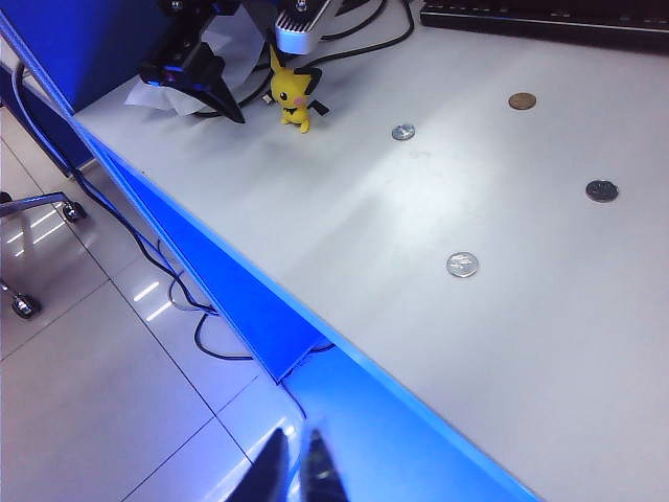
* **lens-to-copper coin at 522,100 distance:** 376 mm.
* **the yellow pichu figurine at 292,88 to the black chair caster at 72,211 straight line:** 1550 mm.
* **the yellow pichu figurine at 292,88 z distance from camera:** 386 mm.
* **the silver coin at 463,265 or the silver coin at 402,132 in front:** The silver coin at 463,265.
